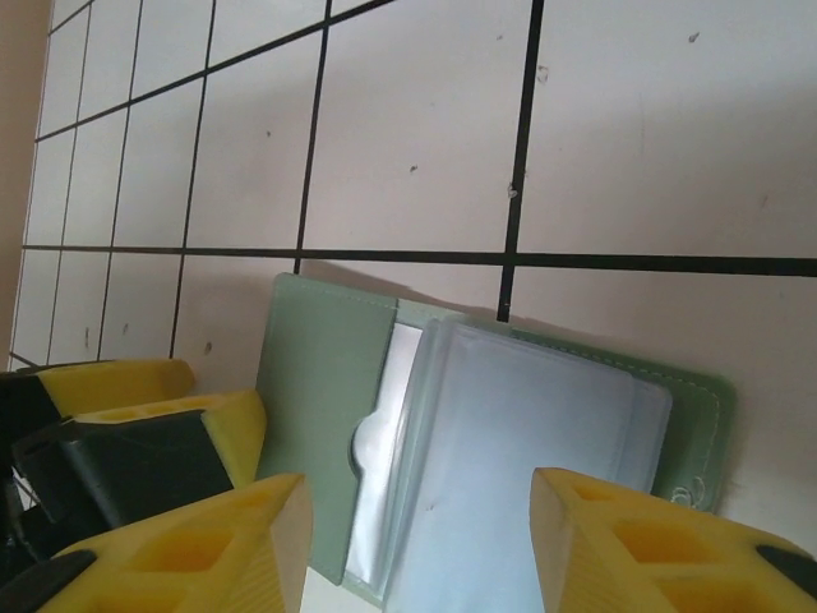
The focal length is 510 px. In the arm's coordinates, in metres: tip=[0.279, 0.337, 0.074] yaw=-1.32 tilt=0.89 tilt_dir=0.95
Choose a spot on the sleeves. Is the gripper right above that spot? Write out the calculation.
Sleeves: pixel (421, 537)
Going straight down, the gripper lands at: (554, 463)
Error right in the picture ~ -0.045 m
Error up in the picture ~ -0.025 m
Picture right, in the arm's axes = (cos(yaw), sin(yaw)) = (cos(-1.32), sin(-1.32)) = (0.248, -0.969)
Picture up, in the arm's axes = (-sin(yaw), cos(yaw)) = (0.969, 0.248)
Move = error right * picture right + error up * picture up = -0.045 * (0.248, -0.969) + (-0.025) * (0.969, 0.248) = (-0.035, 0.037) m
Goal = tip + move = (0.279, 0.337) + (-0.035, 0.037) = (0.244, 0.374) m
Distance to move = sqrt((-0.035)**2 + 0.037**2) = 0.051 m
Lined up (within 0.02 m)? 0.051 >= 0.02, so no
